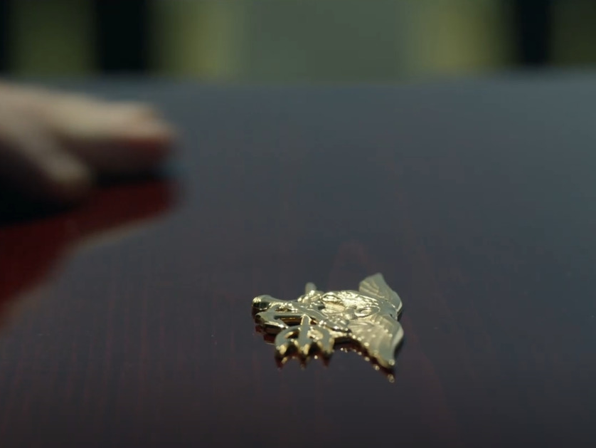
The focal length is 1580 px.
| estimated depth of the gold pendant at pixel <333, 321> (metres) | 0.356 |
